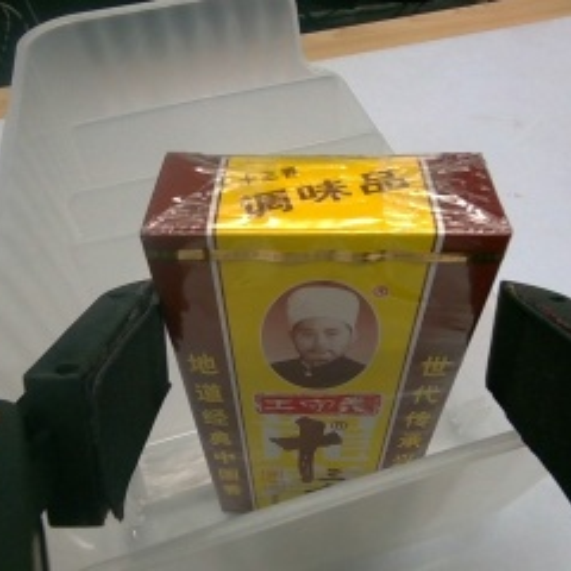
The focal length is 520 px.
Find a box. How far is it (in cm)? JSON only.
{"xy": [324, 255], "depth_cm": 8.0}
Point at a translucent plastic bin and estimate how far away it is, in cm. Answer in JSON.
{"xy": [146, 79], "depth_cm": 25.4}
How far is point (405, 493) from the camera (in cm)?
10.6
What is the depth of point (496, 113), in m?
0.326
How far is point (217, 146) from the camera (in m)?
0.240
